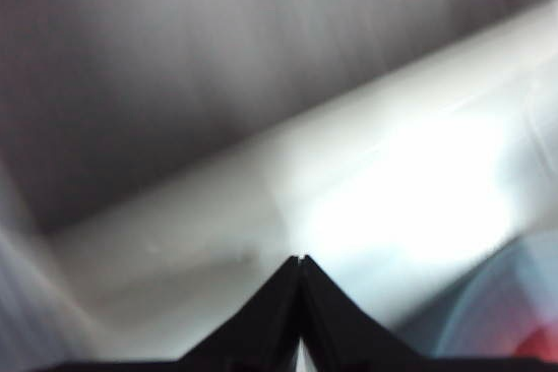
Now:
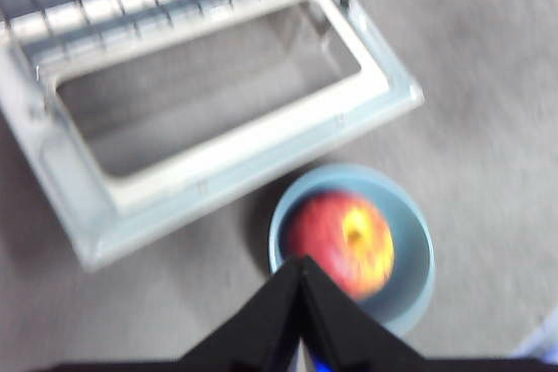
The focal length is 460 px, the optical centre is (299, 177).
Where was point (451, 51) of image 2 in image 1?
out of view
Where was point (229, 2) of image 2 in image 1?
out of view
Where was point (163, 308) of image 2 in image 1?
out of view
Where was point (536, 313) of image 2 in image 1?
out of view
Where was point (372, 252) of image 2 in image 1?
out of view
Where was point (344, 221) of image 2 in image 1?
out of view
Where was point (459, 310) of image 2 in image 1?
out of view
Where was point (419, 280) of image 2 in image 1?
out of view
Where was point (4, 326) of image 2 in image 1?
out of view
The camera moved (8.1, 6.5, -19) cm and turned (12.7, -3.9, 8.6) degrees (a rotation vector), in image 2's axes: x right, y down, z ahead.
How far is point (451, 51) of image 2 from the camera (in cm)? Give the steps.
Match in image 1: out of view, so can't triangulate
Estimated depth: about 47.7 cm
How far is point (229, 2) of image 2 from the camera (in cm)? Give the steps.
Match in image 1: out of view, so can't triangulate
Estimated depth: about 36.7 cm
